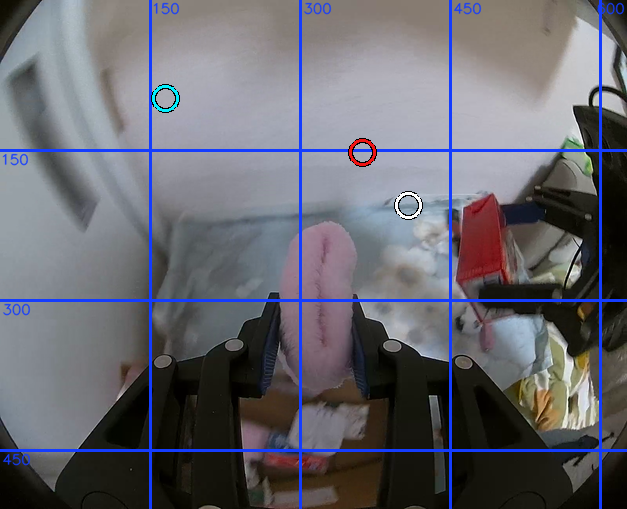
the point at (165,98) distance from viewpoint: 20.8 cm
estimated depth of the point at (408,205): 40.8 cm
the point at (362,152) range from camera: 35.6 cm
